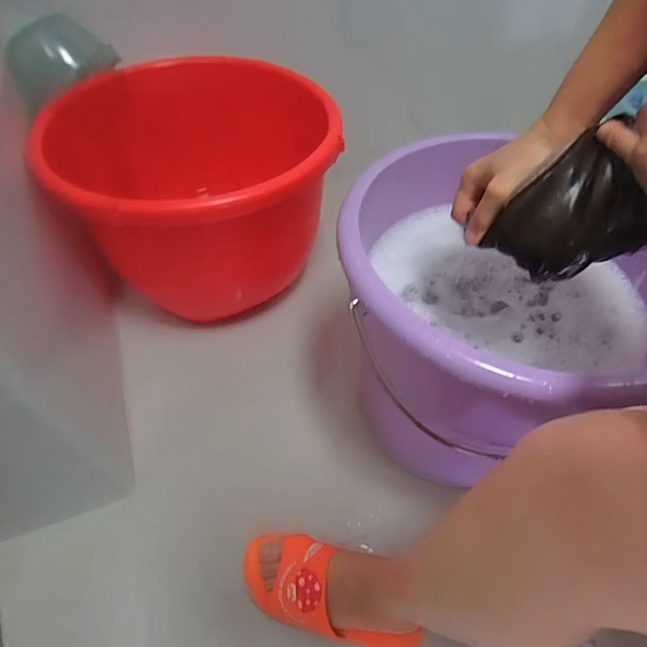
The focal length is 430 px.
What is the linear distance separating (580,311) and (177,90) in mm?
723

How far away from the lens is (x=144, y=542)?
0.593 m

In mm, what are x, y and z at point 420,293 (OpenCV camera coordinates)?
(122, -38, 536)

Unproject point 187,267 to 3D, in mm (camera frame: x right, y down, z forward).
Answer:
(-208, -85, 652)

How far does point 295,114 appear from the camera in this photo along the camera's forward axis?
2.635 feet

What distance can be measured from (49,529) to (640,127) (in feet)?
2.588

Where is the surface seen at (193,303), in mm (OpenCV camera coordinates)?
(-228, -34, 751)

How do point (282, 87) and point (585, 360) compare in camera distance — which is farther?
point (282, 87)

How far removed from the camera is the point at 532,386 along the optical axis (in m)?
0.325

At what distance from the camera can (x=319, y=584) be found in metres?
0.498

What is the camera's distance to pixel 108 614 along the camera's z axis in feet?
1.832

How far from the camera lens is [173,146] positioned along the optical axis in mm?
837

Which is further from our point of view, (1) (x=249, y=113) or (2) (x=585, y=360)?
(1) (x=249, y=113)

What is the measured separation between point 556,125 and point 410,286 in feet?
0.773

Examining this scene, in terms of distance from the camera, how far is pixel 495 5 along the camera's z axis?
34.14 inches

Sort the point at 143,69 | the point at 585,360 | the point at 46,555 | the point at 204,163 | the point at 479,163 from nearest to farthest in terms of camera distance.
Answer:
the point at 479,163 < the point at 585,360 < the point at 46,555 < the point at 143,69 < the point at 204,163

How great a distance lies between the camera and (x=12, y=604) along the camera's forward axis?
0.546m

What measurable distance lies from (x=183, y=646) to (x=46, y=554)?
22.2 cm

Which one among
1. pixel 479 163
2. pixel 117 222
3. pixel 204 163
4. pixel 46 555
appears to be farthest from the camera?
pixel 204 163

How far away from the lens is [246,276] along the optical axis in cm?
72.3

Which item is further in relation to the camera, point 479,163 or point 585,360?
point 585,360

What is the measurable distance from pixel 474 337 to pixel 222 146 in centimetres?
63.8

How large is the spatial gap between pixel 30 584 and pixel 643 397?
0.727 metres
